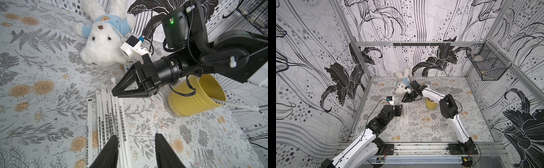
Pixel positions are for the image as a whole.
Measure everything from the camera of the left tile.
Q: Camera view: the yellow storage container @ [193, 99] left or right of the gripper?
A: Right.
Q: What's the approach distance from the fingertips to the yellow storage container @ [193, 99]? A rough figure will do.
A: 17cm.
